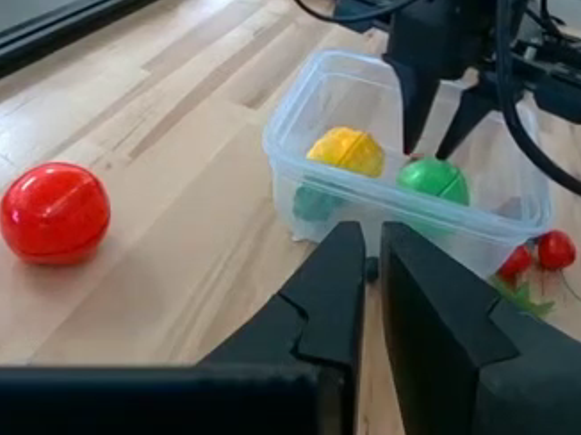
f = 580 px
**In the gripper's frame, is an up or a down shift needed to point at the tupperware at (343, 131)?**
down

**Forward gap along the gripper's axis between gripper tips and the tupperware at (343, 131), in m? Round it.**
0.27 metres

